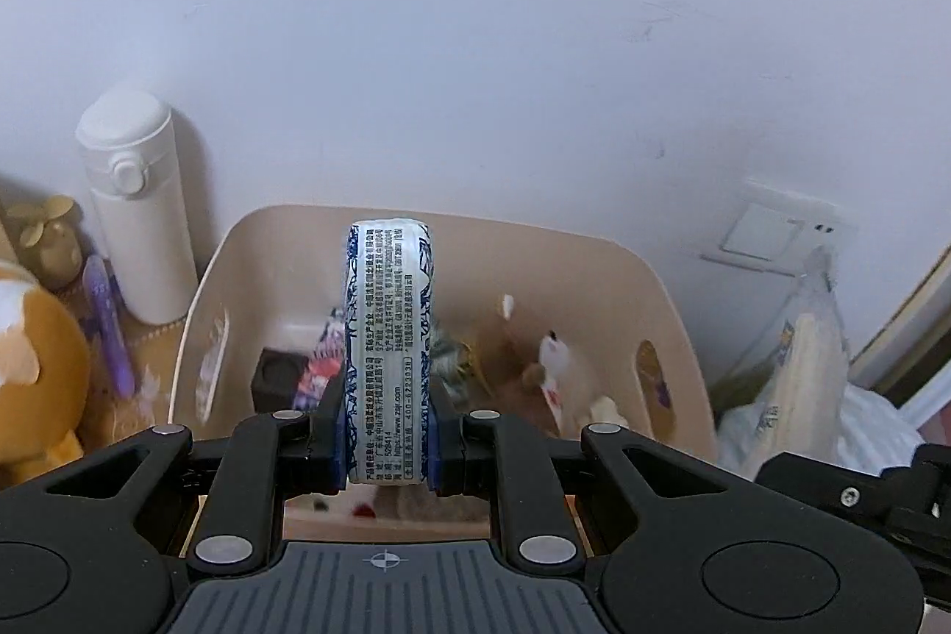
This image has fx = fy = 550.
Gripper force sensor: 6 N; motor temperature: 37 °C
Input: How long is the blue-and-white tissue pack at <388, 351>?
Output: 0.062 metres.
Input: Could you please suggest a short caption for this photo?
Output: Gripper holding a package above a bin
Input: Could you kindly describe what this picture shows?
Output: A black gripper holds a blue-and-white package with Chinese text over a beige bin containing assorted items, with a white bottle and an orange plush toy to the left and a wall socket to the right.
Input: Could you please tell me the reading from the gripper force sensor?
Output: 6 N
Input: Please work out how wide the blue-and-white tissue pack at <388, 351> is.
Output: 0.020 metres.
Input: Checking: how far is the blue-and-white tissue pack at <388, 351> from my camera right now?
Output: 0.125 metres.
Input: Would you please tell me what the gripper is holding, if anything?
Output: A blue-and-white package with Chinese text
